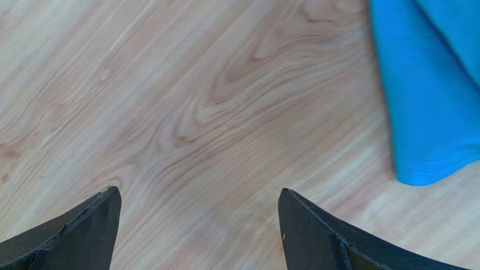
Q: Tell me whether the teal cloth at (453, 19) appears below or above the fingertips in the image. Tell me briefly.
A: The teal cloth at (453, 19) appears above the fingertips in the image.
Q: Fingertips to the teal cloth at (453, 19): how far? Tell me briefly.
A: Around 16.4 centimetres, I'd say.
